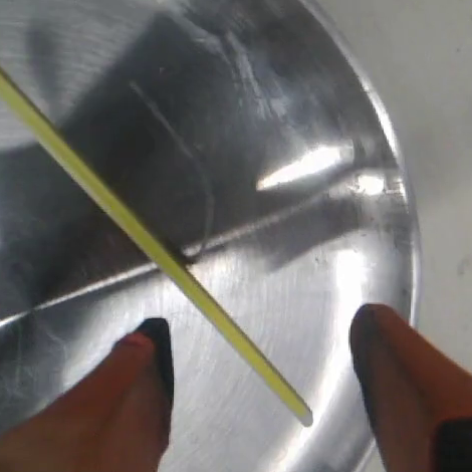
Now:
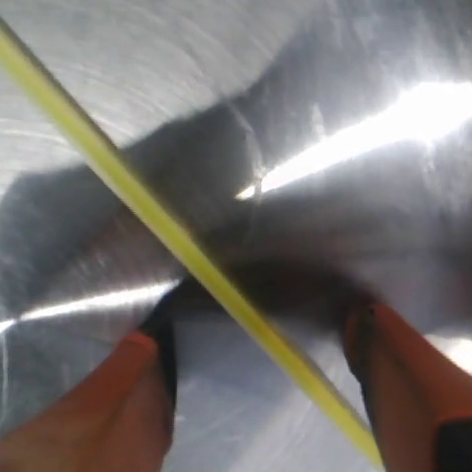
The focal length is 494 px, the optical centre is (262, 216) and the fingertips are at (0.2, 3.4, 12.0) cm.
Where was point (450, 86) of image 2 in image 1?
[336, 144]
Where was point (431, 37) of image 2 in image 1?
[321, 112]
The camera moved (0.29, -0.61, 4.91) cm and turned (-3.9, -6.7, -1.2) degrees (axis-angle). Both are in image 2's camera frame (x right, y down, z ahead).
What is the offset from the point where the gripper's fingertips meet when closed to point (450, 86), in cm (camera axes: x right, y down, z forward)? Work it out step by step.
In image 1: (336, 144)
Lens distortion: small
Without the rotation = (336, 144) rotated by (3.9, 6.7, 1.2) degrees = (400, 109)
Disparity in x = 400 - 450 = -50 px
Pixels from centre = 400 - 262 = 138 px
Depth = (focal length * move right - pixels from centre * move ahead) / disparity = (494 * 0.29 - 138 * 4.91) / (-50) = (143.26 - 677.58) / (-50) = -534.32 / (-50) = 10.7 cm
Right of the camera = (x - centre x) * depth / focal length = (450 - 262) * 10.7 / 494 = 4.1 cm
Down from the camera = (y - centre y) * depth / focal length = (86 - 216) * 10.7 / 494 = -2.8 cm
From the fingertips = (right, down, depth) - fingertips = (4.1, -2.8, 10.7) - (0.2, 3.4, 12.0) = (3.9, -6.2, -1.3) cm
Between the fingers? no
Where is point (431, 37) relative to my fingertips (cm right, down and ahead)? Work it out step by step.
In image 1: (321, 112)
Lens distortion: small
Without the rotation = (321, 112) rotated by (3.9, 6.7, 1.2) degrees = (385, 76)
Disparity in x = 385 - 431 = -46 px
Pixels from centre = 385 - 262 = 123 px
Depth = (focal length * move right - pixels from centre * move ahead) / disparity = (494 * 0.29 - 123 * 4.91) / (-46) = (143.26 - 603.93) / (-46) = -460.67 / (-46) = 10.0 cm
Right of the camera = (x - centre x) * depth / focal length = (431 - 262) * 10.0 / 494 = 3.4 cm
Down from the camera = (y - centre y) * depth / focal length = (37 - 216) * 10.0 / 494 = -3.6 cm
From the fingertips = (right, down, depth) - fingertips = (3.4, -3.6, 10.0) - (0.2, 3.4, 12.0) = (3.2, -7.0, -2.0) cm
Between the fingers? no
